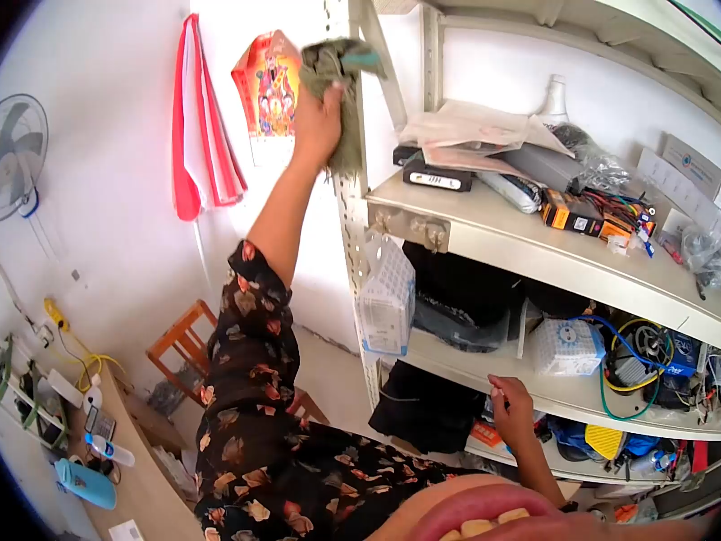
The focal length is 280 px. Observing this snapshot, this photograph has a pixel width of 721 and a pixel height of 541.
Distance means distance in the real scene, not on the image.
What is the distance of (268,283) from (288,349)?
0.107m

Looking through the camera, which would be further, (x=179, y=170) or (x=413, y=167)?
(x=179, y=170)

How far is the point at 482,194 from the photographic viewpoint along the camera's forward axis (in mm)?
420

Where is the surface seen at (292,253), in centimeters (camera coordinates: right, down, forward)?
(-8.7, -2.1, 34.7)

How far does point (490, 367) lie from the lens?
0.552 m

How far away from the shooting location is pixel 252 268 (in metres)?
0.313

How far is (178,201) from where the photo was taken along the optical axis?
45.09 inches

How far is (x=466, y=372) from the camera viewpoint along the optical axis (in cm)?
56.1

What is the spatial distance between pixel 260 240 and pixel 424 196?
0.901 feet

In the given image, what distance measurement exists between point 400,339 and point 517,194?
32.1 centimetres

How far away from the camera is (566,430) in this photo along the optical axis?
67.6 centimetres

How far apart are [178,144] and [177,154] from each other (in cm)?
4.6

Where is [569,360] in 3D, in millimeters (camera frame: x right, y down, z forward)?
(464, 210, 471)

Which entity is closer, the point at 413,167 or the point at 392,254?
the point at 413,167

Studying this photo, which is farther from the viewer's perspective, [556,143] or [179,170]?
[179,170]

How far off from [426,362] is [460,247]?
331 millimetres

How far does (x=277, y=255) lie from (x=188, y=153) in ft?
3.461

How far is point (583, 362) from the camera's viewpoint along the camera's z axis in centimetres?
45.6

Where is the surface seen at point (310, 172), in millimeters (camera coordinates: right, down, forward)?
(-62, -118, 317)

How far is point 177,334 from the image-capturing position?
93.1cm

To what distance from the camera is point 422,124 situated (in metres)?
0.452
